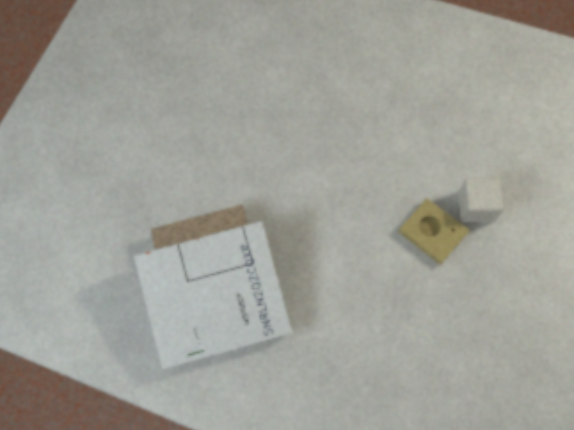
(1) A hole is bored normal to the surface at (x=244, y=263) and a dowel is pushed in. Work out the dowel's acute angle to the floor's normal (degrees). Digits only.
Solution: 16
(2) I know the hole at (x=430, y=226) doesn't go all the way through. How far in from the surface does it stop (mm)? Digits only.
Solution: 10
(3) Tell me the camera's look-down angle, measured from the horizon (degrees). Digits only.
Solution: 69
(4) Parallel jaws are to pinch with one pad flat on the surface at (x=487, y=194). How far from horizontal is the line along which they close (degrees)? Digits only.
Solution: 90
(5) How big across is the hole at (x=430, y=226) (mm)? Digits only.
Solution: 26
